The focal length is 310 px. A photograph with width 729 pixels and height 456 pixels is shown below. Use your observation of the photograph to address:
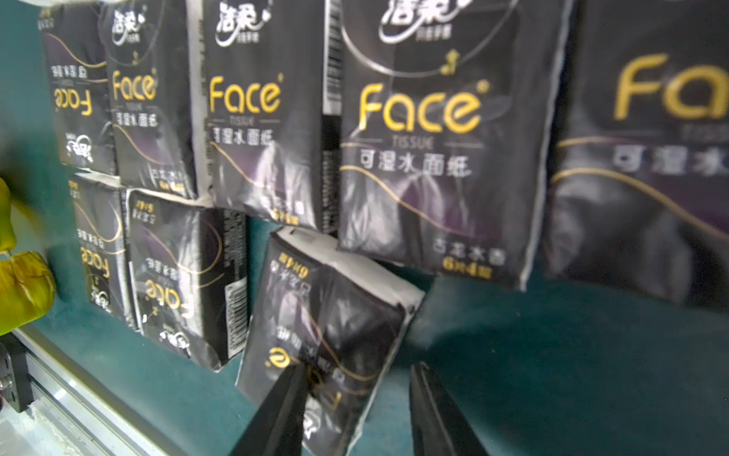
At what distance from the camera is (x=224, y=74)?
3.34 inches

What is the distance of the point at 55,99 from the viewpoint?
0.121 m

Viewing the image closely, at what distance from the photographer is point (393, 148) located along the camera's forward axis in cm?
7.0

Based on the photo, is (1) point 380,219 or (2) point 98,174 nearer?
(1) point 380,219

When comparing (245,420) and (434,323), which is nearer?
(434,323)

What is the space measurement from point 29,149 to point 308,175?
23.6cm

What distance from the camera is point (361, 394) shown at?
89 millimetres

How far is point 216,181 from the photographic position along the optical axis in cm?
9.4

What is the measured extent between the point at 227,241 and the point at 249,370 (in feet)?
0.142

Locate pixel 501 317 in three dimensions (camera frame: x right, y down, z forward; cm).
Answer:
(3.9, 2.4, 9.2)

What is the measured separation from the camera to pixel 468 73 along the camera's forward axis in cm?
6.2

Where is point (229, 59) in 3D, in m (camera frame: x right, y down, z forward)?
(-0.038, -0.045, 0.083)

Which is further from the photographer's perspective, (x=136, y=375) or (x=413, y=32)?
(x=136, y=375)

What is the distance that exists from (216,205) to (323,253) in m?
0.039

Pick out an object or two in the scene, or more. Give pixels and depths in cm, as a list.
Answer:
- tilted black packet (329,319): 8.9 cm

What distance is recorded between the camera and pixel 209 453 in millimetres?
167

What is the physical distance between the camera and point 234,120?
0.282 feet

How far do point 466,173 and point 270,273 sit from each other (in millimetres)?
64
